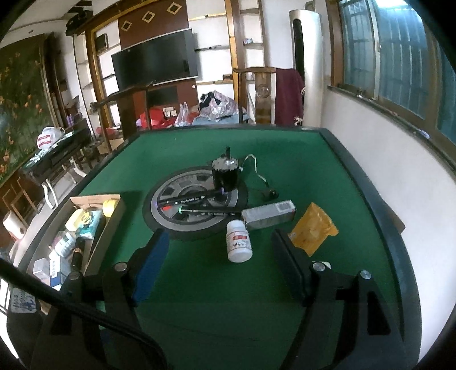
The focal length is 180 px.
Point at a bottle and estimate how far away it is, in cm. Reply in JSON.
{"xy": [238, 241], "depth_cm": 23.1}
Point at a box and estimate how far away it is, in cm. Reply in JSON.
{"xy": [94, 228], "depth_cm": 28.9}
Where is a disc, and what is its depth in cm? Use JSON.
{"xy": [173, 224], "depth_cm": 30.8}
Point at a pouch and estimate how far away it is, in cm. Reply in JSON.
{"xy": [312, 229], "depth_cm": 20.7}
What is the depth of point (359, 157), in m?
1.075
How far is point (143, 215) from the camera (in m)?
0.334
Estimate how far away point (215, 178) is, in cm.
35.8
